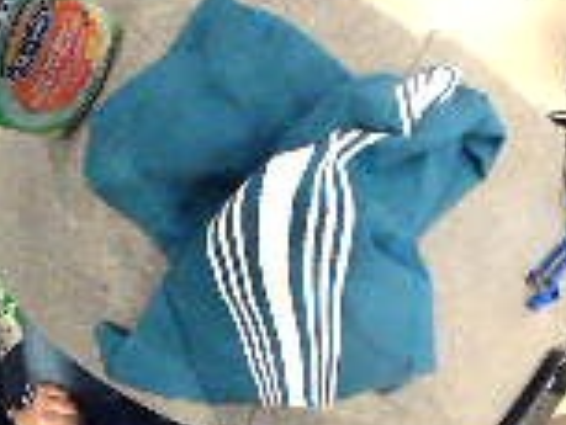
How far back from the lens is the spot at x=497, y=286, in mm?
224 mm
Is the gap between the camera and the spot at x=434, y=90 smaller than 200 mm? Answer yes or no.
yes
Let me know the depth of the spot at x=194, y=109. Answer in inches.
7.2 in
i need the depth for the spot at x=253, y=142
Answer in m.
0.178 m
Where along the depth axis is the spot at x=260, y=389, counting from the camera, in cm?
22.7 cm
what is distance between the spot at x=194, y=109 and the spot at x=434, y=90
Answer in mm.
153 mm
